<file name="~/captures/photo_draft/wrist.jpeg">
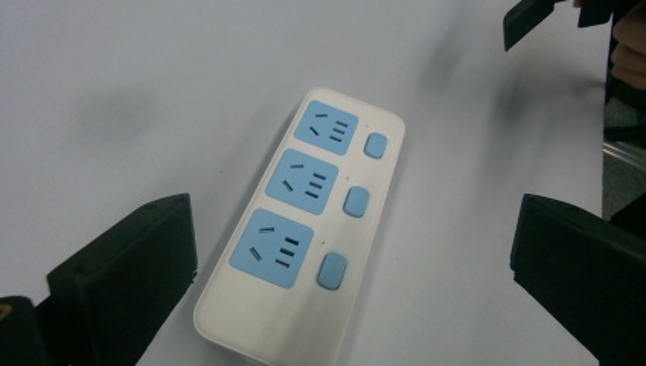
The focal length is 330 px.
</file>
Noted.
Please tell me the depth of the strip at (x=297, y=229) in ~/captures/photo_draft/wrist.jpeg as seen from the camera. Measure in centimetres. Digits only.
17.7
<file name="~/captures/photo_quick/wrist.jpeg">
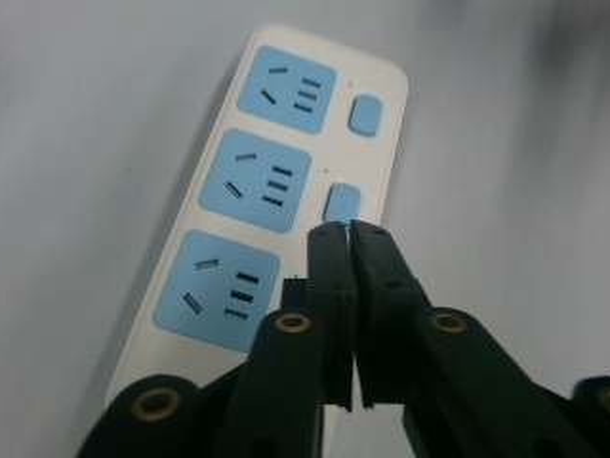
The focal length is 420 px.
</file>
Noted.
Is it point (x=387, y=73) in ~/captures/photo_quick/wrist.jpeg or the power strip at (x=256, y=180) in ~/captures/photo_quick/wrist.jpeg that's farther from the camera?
point (x=387, y=73) in ~/captures/photo_quick/wrist.jpeg
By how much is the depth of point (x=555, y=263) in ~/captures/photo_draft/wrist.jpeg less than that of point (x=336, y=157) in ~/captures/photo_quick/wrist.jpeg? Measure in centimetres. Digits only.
8.6
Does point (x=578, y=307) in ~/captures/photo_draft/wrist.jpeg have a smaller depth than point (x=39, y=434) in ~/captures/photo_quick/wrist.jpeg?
yes
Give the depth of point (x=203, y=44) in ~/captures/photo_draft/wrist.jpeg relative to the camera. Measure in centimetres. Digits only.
27.0
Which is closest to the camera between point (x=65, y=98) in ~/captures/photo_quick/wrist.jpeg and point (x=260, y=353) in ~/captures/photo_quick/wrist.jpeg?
point (x=260, y=353) in ~/captures/photo_quick/wrist.jpeg
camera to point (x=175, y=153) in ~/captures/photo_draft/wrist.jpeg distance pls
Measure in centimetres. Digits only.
22.2
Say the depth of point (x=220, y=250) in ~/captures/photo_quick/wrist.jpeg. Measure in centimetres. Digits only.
14.3
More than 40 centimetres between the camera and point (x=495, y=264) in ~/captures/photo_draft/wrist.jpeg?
no
